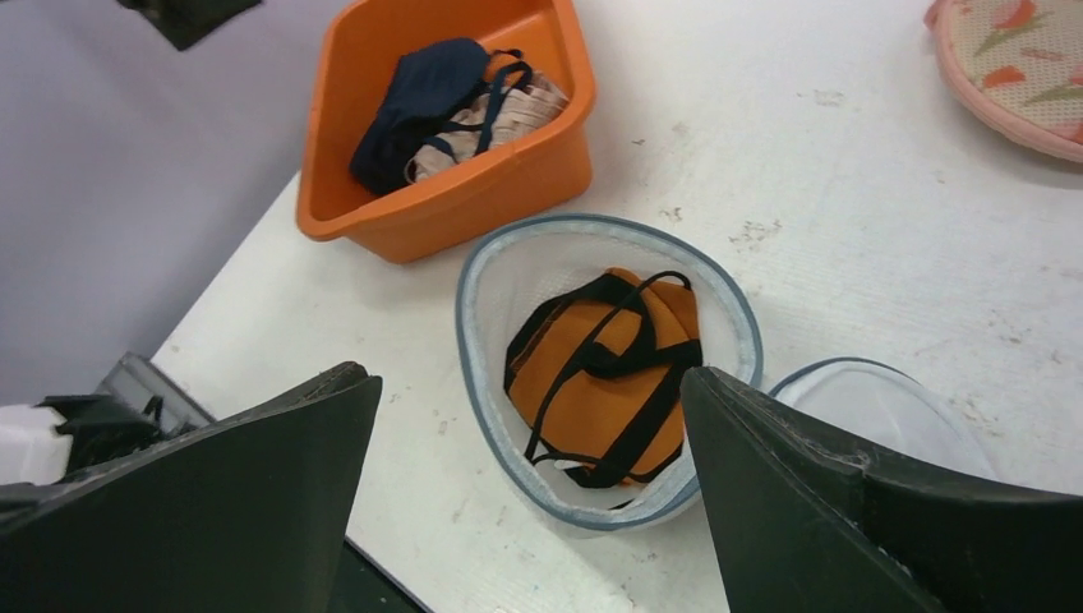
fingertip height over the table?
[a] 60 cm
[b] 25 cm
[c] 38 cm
[b]
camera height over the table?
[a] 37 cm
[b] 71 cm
[a]
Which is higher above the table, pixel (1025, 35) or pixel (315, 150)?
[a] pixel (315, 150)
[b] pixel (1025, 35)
[a]
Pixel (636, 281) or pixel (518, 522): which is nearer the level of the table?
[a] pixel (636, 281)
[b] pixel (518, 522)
[b]
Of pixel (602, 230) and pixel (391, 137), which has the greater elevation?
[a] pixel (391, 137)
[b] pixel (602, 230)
[b]
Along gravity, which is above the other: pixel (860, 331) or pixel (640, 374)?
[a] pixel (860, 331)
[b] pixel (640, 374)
[b]
